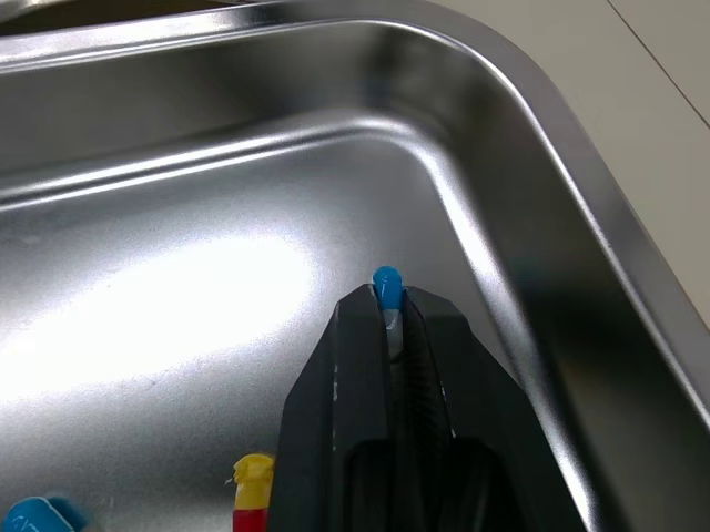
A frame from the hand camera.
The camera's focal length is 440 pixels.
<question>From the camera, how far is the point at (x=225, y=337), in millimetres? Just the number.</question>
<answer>101</answer>
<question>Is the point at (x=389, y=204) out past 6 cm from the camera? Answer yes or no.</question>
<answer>yes</answer>
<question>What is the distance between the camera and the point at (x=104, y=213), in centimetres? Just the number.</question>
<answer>11.2</answer>
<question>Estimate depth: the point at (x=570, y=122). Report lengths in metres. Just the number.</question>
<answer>0.099</answer>
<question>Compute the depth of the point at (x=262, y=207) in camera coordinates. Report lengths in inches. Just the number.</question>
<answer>4.5</answer>
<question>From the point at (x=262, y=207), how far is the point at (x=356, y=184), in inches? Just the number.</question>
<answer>1.0</answer>
